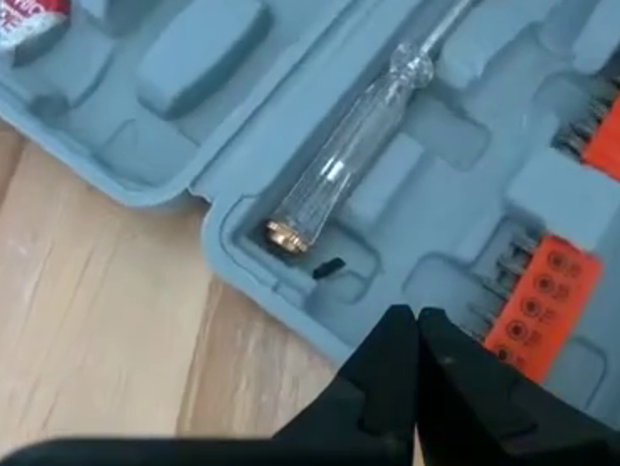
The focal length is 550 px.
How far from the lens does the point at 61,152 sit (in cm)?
16.8

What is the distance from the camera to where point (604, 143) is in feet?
0.508

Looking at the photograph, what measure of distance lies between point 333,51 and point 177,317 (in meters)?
0.093

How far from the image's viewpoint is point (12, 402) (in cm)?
16.2

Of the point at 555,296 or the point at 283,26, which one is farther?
the point at 283,26

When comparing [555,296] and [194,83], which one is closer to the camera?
[555,296]

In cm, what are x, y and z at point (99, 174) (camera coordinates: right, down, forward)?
(-6.0, -1.7, 16.6)

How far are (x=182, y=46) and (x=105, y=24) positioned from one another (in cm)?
3.0

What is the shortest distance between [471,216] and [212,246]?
0.079 metres

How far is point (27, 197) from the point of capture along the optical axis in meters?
0.184

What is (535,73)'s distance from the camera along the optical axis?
0.177 meters

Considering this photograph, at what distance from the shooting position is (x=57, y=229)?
179 millimetres

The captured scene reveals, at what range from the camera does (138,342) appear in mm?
165

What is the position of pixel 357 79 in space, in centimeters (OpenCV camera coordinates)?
(1.5, -4.6, 16.4)

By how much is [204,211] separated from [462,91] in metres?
0.092

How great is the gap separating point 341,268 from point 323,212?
0.018 metres

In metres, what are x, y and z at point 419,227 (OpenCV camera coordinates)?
(0.035, -0.002, 0.169)

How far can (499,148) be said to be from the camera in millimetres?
173

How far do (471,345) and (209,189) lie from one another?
0.096m

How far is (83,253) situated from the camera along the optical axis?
17.6 centimetres
